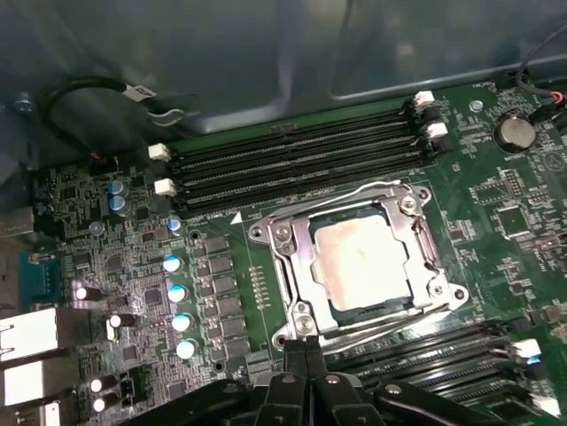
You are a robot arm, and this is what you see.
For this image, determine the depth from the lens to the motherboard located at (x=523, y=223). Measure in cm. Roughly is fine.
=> The camera is 19 cm from the motherboard located at (x=523, y=223).
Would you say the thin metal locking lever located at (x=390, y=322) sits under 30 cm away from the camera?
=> Yes.
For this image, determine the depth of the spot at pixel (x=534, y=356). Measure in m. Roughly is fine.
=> 0.16 m.
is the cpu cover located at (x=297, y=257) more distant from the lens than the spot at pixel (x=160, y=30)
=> Yes.
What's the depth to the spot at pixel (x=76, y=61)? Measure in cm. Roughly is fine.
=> The spot at pixel (x=76, y=61) sits about 14 cm away.
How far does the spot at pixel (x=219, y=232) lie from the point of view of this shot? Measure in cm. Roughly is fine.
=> Approximately 19 cm.
